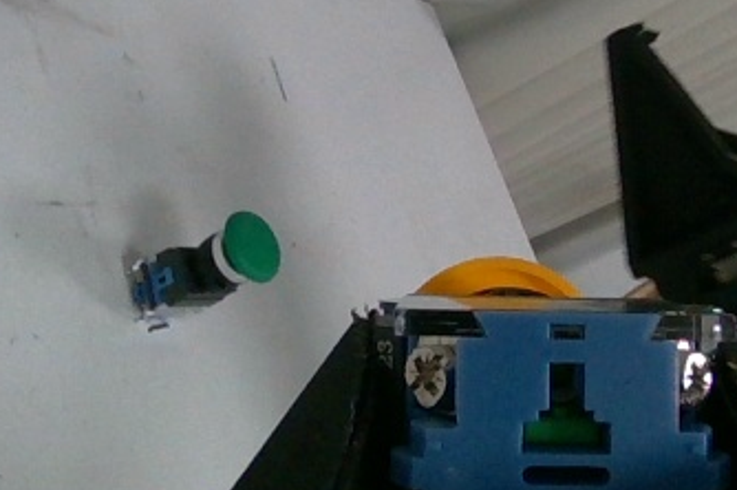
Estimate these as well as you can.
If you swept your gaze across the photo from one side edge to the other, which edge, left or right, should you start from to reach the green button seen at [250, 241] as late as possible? right
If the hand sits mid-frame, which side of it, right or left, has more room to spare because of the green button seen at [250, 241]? right
